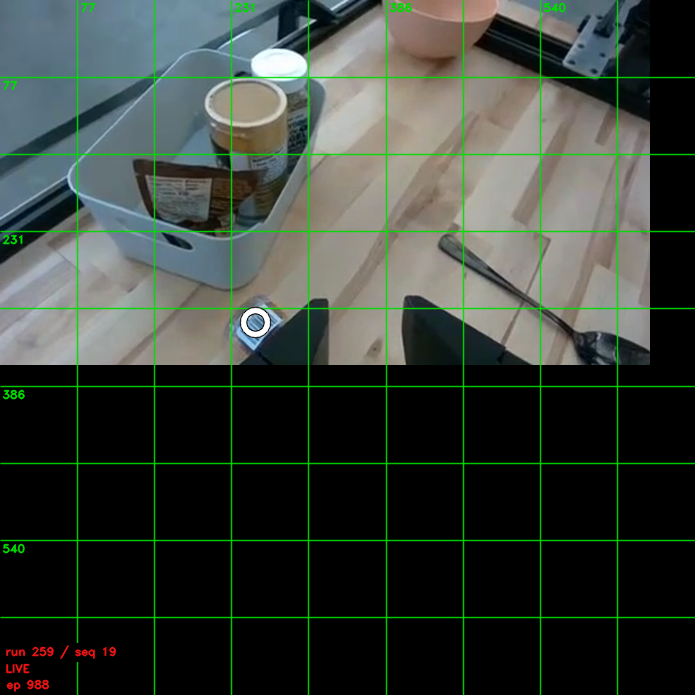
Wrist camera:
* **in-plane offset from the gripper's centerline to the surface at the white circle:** 6cm left, then 9cm down
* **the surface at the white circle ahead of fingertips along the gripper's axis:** 15cm
